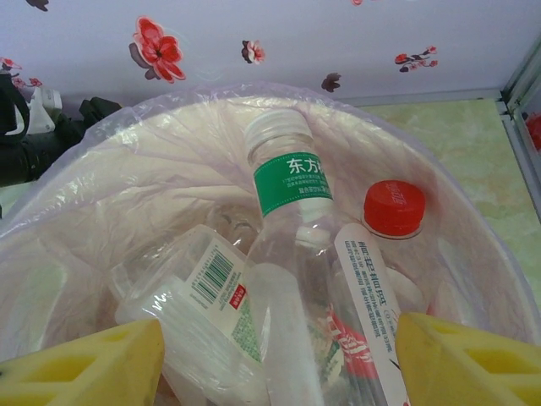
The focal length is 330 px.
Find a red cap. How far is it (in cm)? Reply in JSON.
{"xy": [395, 203], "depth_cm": 16.5}
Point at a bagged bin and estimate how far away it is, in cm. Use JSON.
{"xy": [149, 169], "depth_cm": 21.8}
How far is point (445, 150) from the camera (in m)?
0.507
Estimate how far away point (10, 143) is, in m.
0.353
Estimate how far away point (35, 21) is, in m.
0.499
